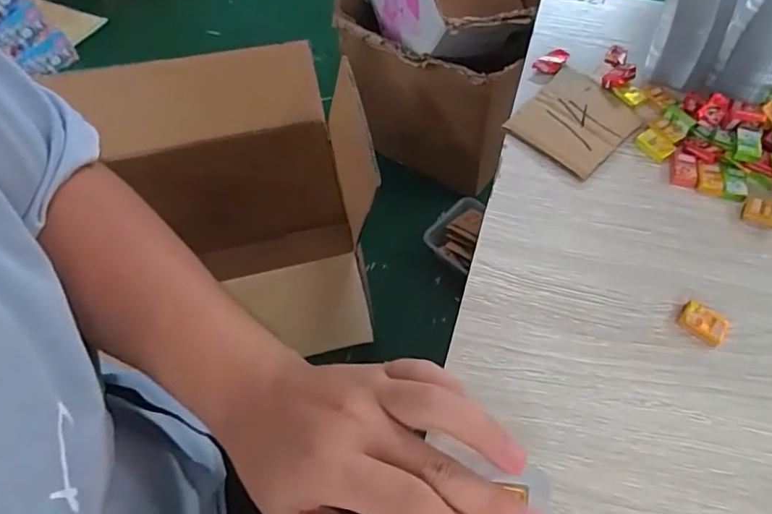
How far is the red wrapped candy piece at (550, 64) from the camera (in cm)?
45.4
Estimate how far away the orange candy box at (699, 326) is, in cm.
32.1
